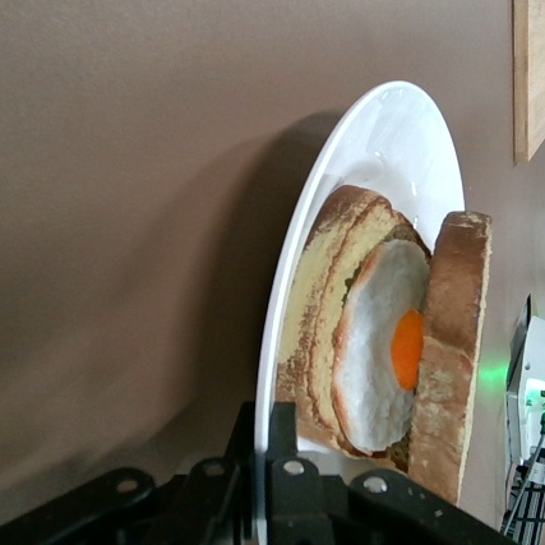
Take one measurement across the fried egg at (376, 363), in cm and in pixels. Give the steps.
True size ≈ 8.5 cm
Opposite edges: (367, 452), (390, 241)
Size in pixels = √((390 - 367)² + (452 - 241)²) = 212 px
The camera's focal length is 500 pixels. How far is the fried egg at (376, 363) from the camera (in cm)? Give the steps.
Depth = focal length · true size / size in pixels = 500 · 8.5 / 212 = 20.0 cm
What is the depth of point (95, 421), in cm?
12.4
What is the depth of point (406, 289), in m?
0.207
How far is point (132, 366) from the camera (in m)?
0.133
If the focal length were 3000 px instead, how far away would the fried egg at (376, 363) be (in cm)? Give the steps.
Depth = focal length · true size / size in pixels = 3000 · 8.5 / 212 = 120.3 cm
